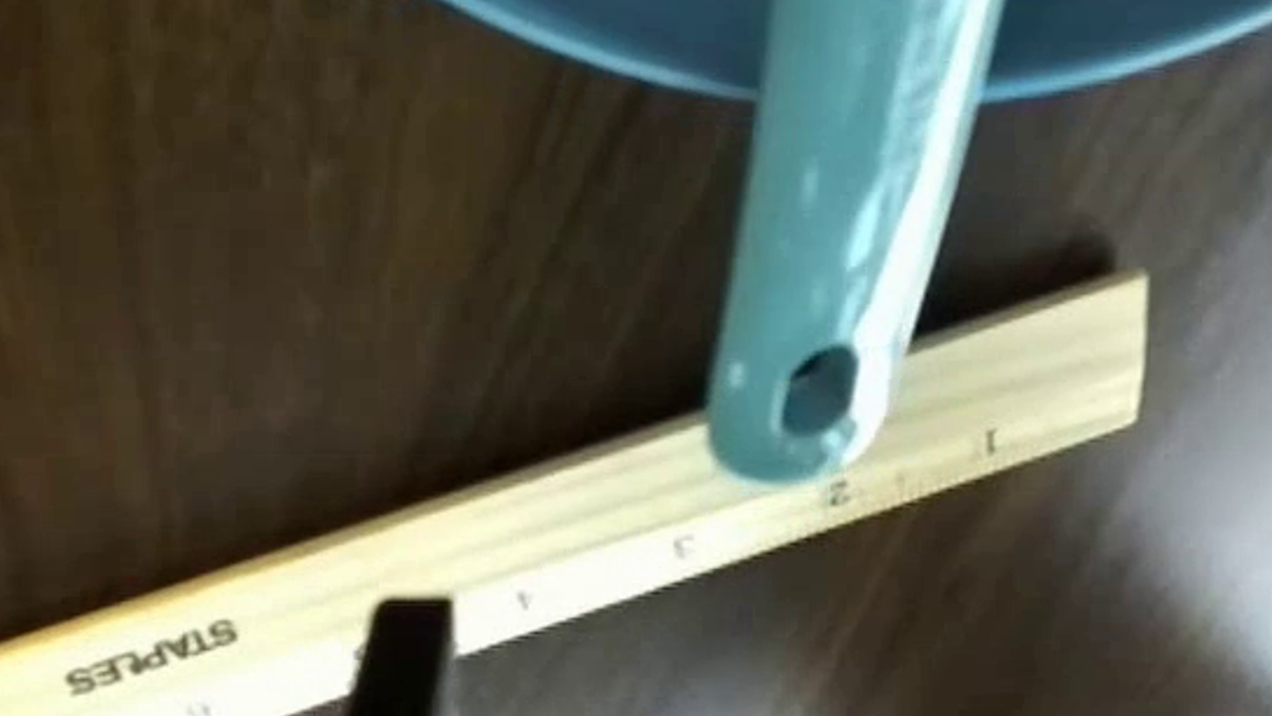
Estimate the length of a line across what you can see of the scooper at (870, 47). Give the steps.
Actual span ≈ 1.9 cm
Opposite edges: (768, 28), (988, 70)
Span in the image = √((988 - 768)² + (70 - 28)²) = 224 px
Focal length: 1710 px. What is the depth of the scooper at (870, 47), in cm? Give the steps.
Distance from the camera = focal length × actual span / span in the image = 1710 × 1.9 / 224 = 14.5 cm
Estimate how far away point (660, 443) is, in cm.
25.0
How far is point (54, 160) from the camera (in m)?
0.20
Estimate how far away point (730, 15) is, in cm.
14.7
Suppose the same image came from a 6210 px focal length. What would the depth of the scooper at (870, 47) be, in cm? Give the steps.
Distance from the camera = focal length × actual span / span in the image = 6210 × 1.9 / 224 = 52.7 cm
